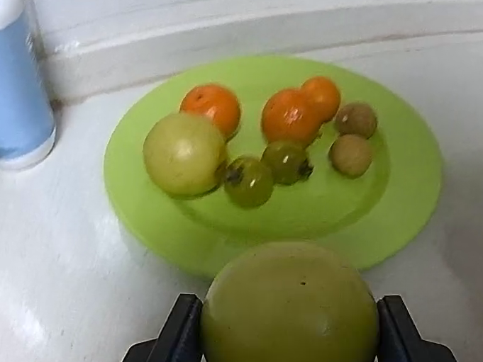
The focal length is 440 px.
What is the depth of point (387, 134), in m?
0.303
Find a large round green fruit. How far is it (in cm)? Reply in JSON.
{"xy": [289, 328], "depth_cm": 9.3}
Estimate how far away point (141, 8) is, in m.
0.330
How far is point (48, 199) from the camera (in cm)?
26.4
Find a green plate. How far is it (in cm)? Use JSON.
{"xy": [401, 201], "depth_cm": 25.5}
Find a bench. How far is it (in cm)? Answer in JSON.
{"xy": [9, 280], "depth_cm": 21.8}
